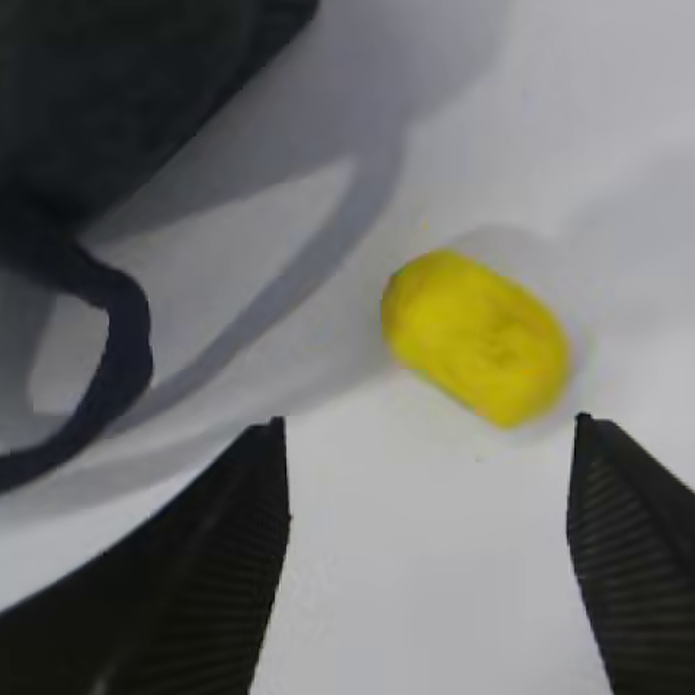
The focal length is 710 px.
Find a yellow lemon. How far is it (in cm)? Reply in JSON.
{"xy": [463, 324], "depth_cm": 22.6}
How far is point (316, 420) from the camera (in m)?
0.285
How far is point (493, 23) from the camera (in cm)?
27.4
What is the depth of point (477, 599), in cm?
26.5
